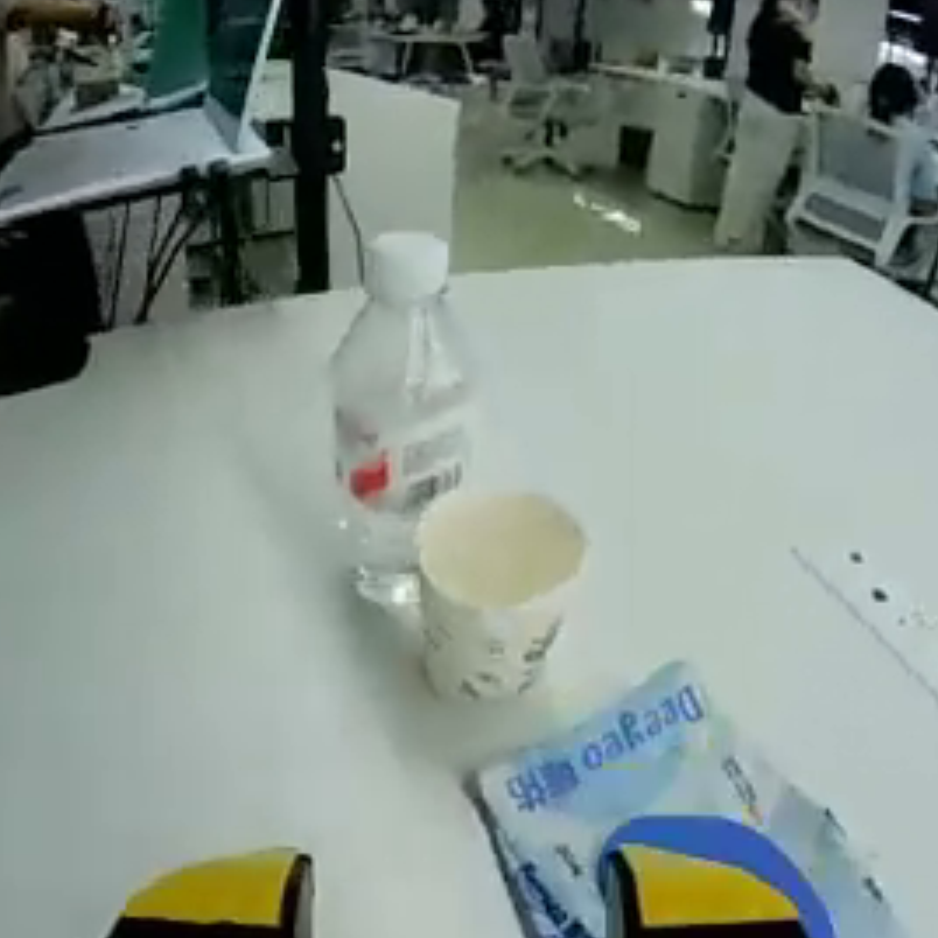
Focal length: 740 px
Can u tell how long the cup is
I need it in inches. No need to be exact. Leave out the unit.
3
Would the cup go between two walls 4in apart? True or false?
True.
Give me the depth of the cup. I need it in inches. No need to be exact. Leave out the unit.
11
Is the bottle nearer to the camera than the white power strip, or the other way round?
bottle
